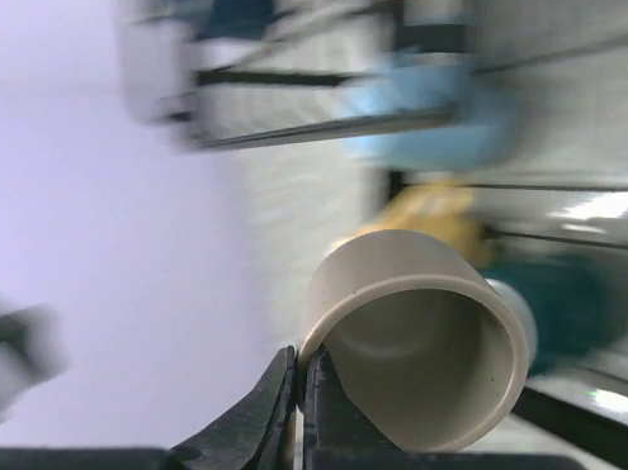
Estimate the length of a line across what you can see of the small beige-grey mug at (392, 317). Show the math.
True span ≈ 7.2 cm
Opposite edges: (326, 256), (501, 418)
Span in pixels = √((501 - 326)² + (418 - 256)²) = 238 px
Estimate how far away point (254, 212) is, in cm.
91.5
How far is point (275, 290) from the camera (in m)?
0.883
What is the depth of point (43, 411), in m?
0.767
